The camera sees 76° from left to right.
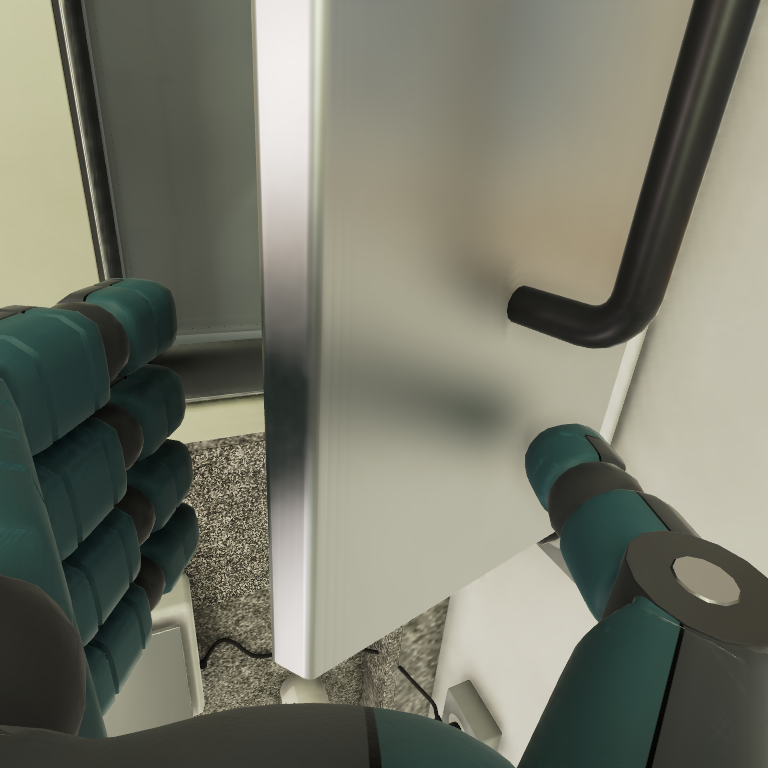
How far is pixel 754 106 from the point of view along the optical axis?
1.037 feet

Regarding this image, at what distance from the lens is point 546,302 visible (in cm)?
14.1

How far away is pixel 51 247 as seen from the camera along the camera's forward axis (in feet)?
0.79

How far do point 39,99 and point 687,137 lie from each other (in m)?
0.26

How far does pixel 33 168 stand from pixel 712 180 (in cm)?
41.4

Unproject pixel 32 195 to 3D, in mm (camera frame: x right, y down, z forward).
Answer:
(-166, -89, 230)

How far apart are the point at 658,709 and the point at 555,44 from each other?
0.468 ft

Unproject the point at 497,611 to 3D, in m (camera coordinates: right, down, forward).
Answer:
(0.152, 0.304, 0.652)

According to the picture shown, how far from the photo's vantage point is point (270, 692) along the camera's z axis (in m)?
0.81

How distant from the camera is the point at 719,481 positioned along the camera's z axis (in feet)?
1.19

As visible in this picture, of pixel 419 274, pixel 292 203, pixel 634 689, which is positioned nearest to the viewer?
pixel 634 689

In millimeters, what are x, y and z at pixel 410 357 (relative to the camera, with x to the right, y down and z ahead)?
(7, -7, 133)

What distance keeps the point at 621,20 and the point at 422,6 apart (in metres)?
0.07

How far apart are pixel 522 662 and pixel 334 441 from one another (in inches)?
24.38

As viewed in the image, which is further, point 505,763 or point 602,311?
point 602,311

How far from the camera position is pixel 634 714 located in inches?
3.01

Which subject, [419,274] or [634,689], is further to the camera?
[419,274]

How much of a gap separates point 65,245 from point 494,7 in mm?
229

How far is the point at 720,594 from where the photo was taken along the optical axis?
101mm

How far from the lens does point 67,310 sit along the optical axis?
112mm

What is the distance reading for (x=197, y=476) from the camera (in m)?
0.58

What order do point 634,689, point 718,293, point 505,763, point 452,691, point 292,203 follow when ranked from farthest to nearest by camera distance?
point 452,691 → point 718,293 → point 292,203 → point 634,689 → point 505,763

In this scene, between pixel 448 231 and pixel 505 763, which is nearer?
pixel 505 763
